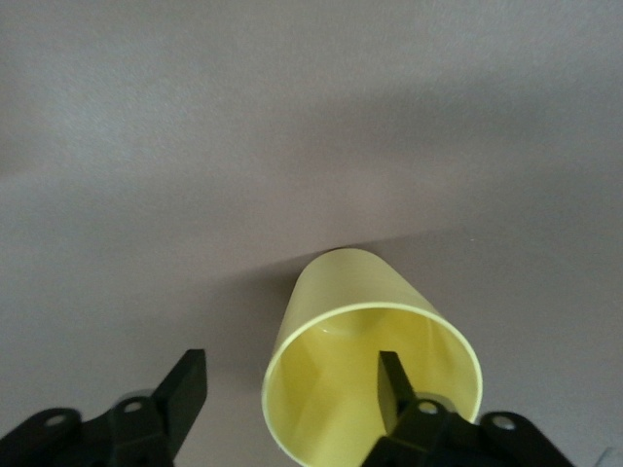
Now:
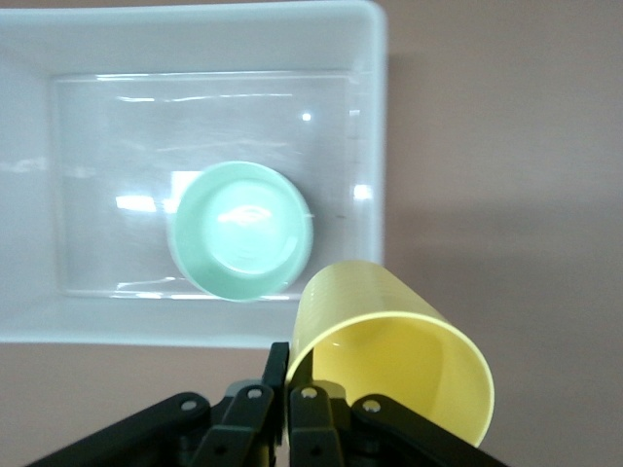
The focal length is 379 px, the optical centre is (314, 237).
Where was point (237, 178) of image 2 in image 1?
out of view
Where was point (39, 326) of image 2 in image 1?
out of view
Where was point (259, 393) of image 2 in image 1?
on the gripper
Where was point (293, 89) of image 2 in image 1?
out of view
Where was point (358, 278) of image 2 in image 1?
moved
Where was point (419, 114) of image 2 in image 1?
out of view
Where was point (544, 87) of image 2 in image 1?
out of view
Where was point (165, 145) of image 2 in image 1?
out of view
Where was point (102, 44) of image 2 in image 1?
out of view
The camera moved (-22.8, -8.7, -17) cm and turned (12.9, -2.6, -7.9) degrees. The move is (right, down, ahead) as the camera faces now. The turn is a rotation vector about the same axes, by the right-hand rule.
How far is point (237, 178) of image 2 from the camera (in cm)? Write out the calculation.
Same point in image 1: out of view, so can't triangulate
Depth ≈ 35.6 cm
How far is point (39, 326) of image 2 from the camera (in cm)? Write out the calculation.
Same point in image 1: out of view, so can't triangulate
Depth ≈ 29.8 cm
